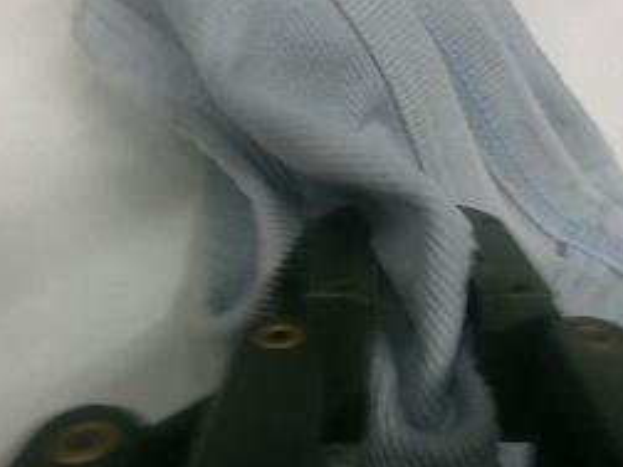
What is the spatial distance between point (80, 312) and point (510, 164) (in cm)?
9.4

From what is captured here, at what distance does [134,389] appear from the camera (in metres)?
0.099

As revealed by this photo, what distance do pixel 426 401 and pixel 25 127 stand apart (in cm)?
9.6

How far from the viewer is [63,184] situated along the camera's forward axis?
0.366 feet

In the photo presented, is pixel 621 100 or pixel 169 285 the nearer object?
pixel 169 285

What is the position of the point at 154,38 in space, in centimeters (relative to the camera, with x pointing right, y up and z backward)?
(-2.9, 3.6, -10.2)

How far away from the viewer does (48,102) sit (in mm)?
118

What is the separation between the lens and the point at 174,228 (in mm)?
102

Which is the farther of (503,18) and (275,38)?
(503,18)

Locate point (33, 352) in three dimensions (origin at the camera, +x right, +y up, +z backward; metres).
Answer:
(-0.050, -0.021, -0.100)

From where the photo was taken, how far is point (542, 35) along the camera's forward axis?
139 millimetres

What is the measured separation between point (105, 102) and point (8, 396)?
5.6cm

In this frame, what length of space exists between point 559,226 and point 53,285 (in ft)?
0.341

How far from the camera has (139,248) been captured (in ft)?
0.356

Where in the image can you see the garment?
[352, 75]

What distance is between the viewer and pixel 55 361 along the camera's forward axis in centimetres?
10.0

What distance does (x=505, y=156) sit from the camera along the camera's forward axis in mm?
118
